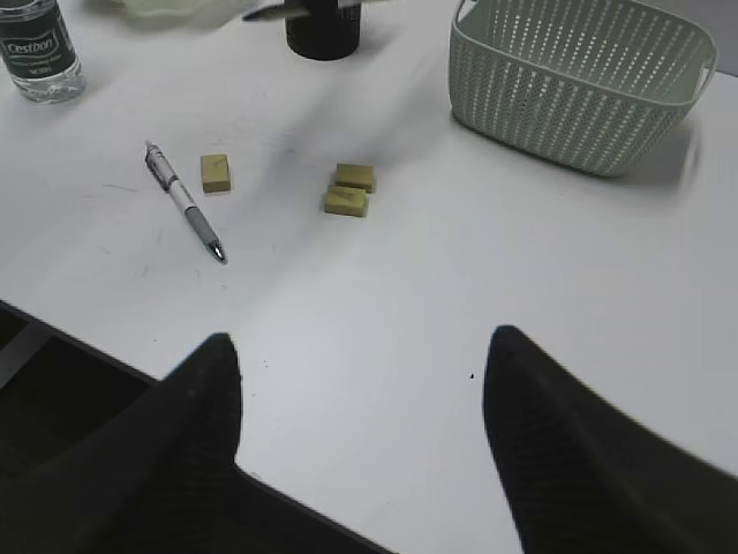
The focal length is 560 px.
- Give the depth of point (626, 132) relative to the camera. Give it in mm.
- ~440 mm
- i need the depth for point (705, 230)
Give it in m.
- ~0.459 m
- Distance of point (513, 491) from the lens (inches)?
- ~4.2 in
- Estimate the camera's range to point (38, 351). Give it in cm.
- ~109.5 cm
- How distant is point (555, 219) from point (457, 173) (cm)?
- ~8.9 cm
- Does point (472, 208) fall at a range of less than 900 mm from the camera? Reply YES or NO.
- YES
